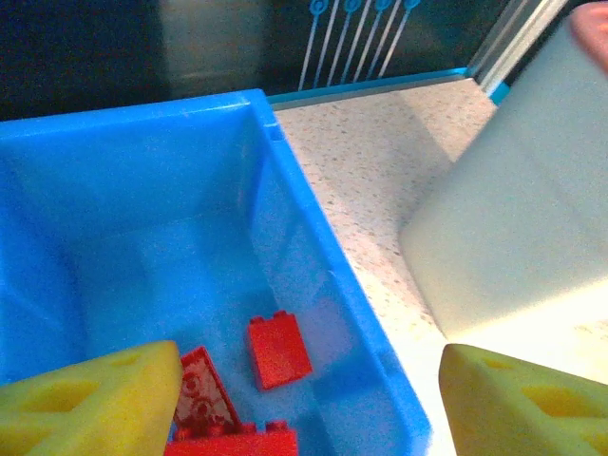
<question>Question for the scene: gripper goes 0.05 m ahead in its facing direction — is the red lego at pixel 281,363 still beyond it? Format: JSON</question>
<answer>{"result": true}</answer>
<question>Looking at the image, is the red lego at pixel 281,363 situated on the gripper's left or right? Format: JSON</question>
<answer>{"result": "left"}</answer>
